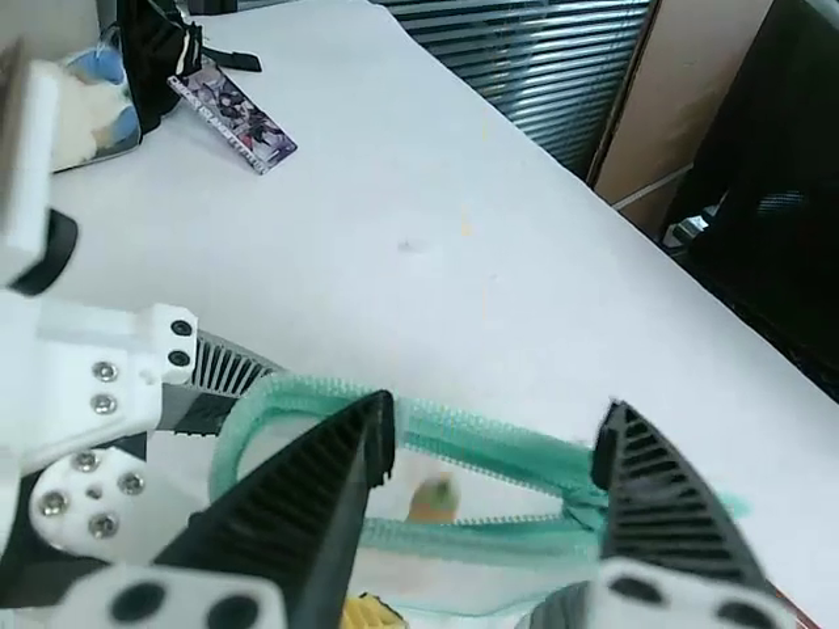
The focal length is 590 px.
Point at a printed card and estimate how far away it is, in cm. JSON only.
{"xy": [241, 115], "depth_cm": 48.5}
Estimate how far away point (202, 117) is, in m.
0.51
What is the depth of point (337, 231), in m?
0.46
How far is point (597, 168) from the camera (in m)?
1.21
